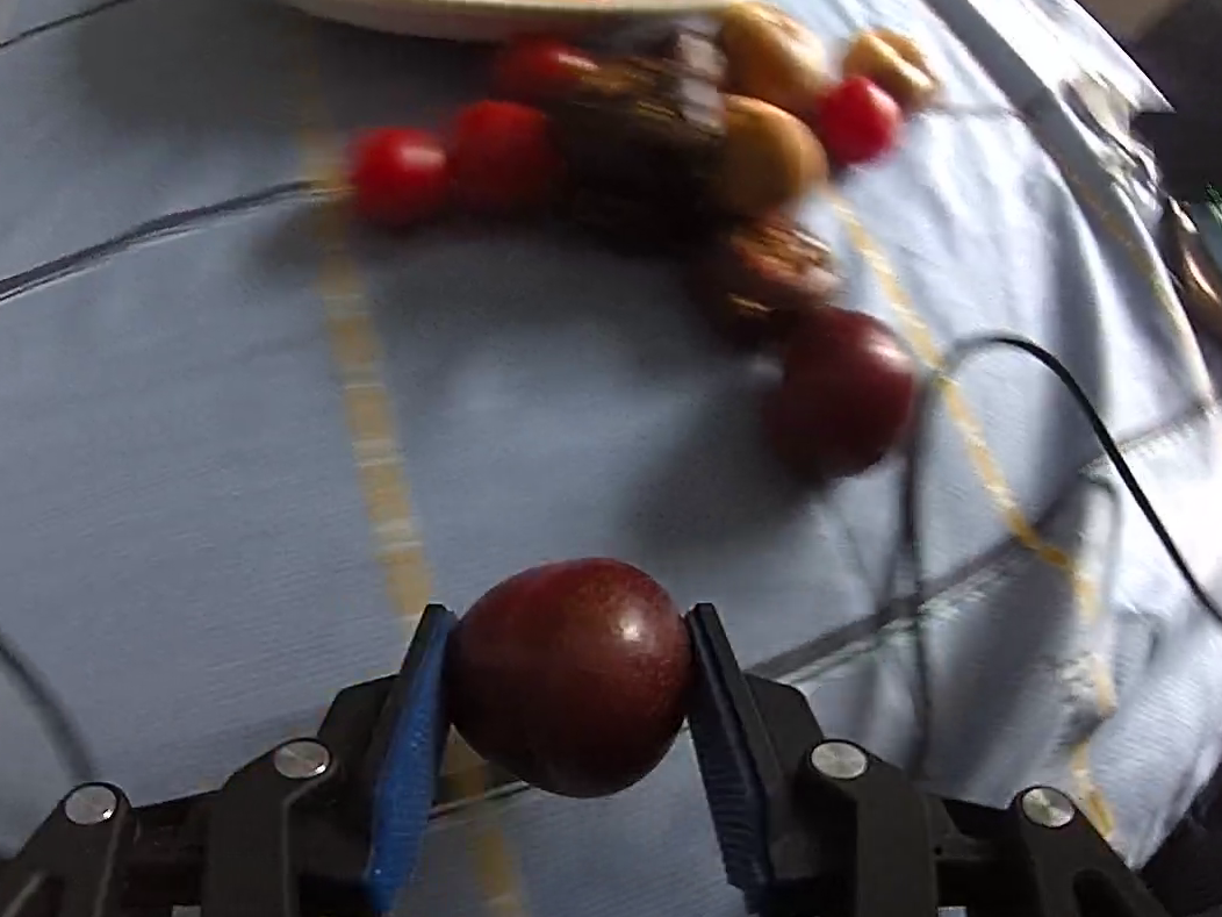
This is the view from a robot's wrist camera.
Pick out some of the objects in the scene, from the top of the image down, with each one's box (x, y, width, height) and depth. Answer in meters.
- brown potato: [719, 3, 115, 116]; 0.195 m
- brown potato: [843, 29, 97, 84]; 0.215 m
- red tomato: [494, 37, 104, 64]; 0.194 m
- red tomato: [818, 76, 85, 89]; 0.205 m
- brown potato: [713, 95, 115, 125]; 0.156 m
- red tomato: [448, 100, 111, 113]; 0.174 m
- red tomato: [350, 128, 101, 100]; 0.170 m

